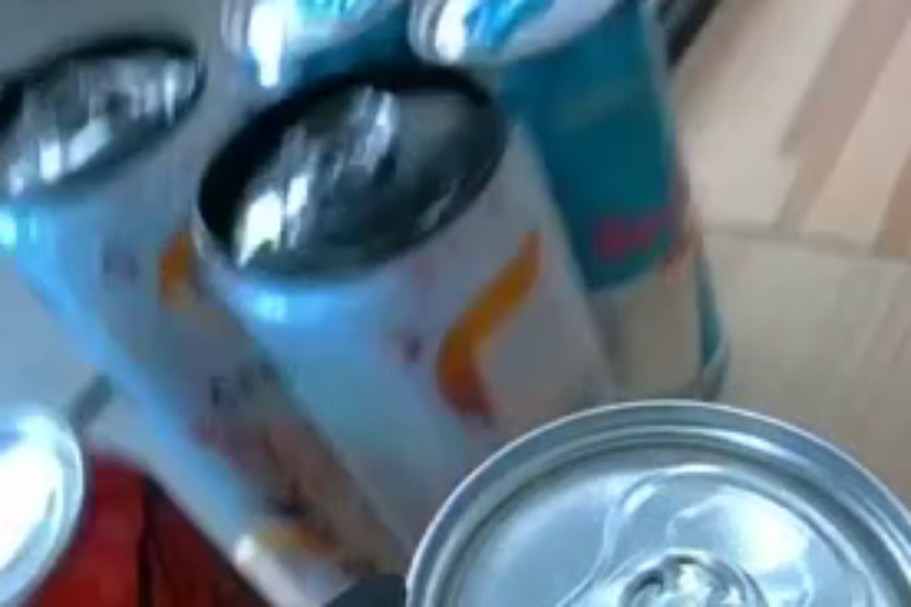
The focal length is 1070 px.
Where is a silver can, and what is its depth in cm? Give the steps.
Position in the image: (391, 268)
Edge pixels: (282, 366), (536, 178)
Apparent size = sqrt((536 - 282)**2 + (366 - 178)**2) = 316 px
Real size ~ 5.2 cm
Depth = focal length * real size / apparent size = 1070 * 5.2 / 316 = 17.6 cm
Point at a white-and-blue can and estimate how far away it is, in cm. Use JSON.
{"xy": [318, 21], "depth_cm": 25.5}
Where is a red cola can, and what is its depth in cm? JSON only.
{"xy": [31, 605], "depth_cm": 18.0}
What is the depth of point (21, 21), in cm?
299.0
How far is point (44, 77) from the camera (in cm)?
22.0
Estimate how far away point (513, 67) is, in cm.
22.4
